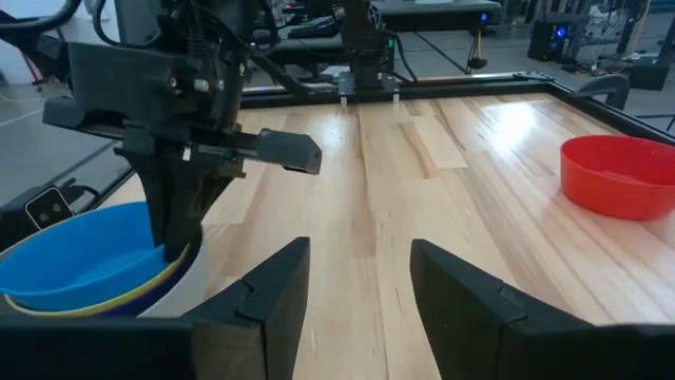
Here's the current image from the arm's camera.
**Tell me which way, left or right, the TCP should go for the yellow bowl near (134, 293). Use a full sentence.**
To reach the yellow bowl near (134, 293), the hand has to go left.

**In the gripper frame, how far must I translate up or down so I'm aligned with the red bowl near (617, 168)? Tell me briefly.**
You'd move 0.056 metres down.

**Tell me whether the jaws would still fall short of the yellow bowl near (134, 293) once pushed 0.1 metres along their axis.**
No

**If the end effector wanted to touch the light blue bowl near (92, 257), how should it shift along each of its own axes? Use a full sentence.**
It's 0.206 metres to the left, 0.089 metres down and 0.140 metres forward in the gripper's frame.

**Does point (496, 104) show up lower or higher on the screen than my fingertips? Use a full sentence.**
In the photo, point (496, 104) appears higher than the fingertips.

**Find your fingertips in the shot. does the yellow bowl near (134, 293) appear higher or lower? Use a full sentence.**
In the shot, the yellow bowl near (134, 293) appears lower than the fingertips.

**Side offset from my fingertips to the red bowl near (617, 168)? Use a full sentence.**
For the fingers to line up with the red bowl near (617, 168), the hand should shift 0.315 metres to the right.

